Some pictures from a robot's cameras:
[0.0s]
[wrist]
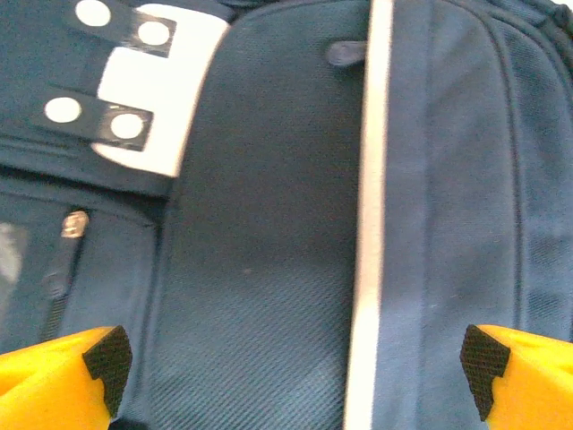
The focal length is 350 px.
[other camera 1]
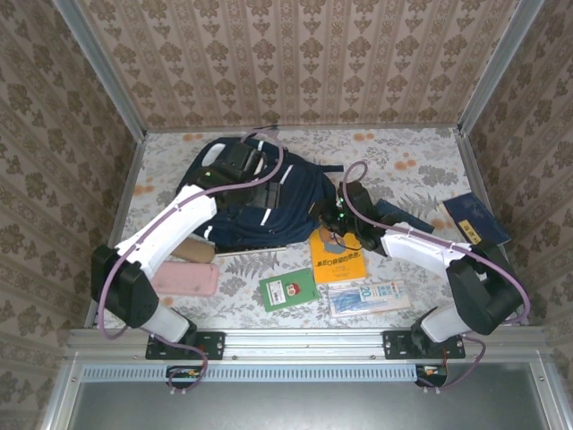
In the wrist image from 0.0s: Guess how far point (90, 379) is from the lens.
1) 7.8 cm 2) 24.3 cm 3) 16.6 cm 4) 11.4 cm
1

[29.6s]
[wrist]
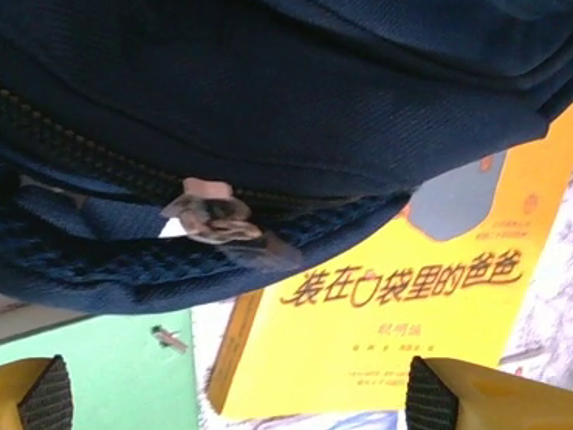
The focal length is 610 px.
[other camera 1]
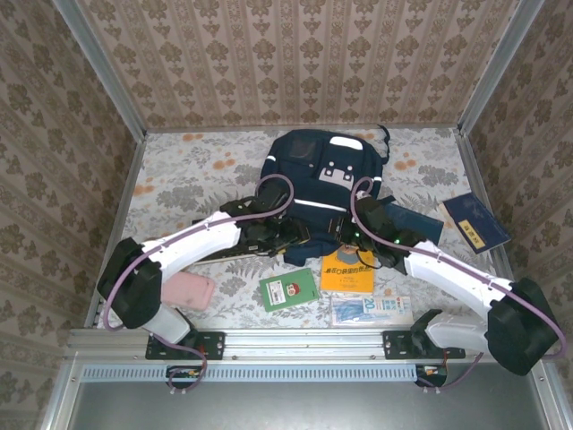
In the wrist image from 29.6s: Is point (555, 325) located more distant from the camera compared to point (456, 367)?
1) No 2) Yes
2

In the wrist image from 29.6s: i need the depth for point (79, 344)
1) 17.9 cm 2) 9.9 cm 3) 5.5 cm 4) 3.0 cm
1

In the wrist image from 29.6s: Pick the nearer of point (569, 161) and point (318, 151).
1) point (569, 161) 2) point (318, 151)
2

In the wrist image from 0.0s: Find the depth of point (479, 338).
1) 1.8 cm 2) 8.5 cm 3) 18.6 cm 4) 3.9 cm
2

